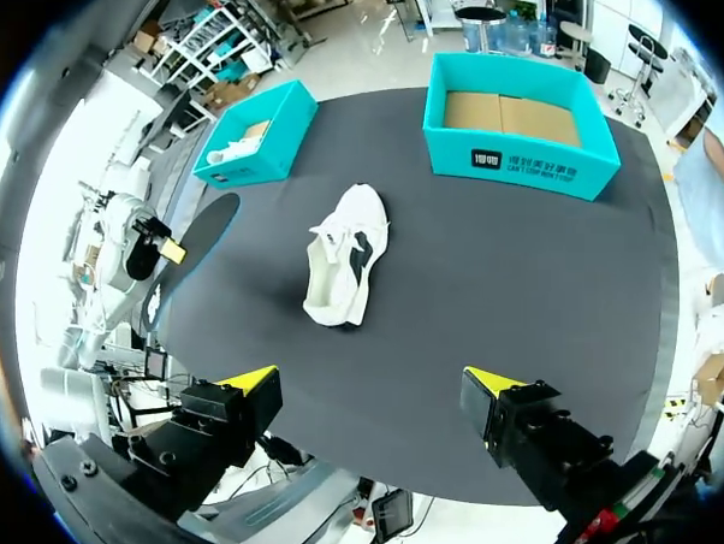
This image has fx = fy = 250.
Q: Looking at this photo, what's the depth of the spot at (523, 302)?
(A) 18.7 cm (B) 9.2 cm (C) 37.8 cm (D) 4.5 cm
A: (C)
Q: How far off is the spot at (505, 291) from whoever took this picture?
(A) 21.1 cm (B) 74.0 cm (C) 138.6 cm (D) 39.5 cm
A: (D)
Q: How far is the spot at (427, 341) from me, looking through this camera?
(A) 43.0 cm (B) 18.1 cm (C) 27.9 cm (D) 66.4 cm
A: (A)
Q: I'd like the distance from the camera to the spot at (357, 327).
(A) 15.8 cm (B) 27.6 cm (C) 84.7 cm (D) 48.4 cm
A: (D)
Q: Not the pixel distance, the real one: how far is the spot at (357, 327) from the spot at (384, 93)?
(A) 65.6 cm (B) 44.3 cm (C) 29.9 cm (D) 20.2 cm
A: (A)
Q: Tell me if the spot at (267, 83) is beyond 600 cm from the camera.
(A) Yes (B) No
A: (B)
